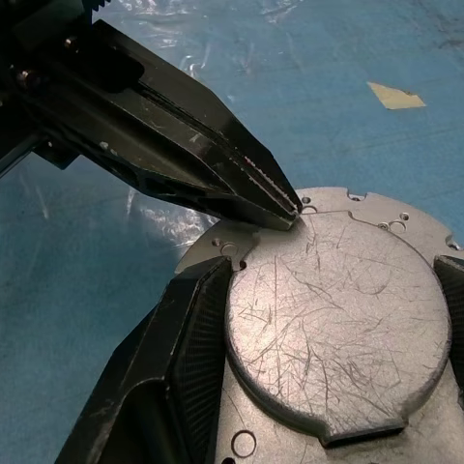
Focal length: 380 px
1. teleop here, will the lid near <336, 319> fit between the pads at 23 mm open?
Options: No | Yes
No
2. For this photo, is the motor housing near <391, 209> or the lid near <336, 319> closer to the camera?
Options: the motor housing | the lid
the lid
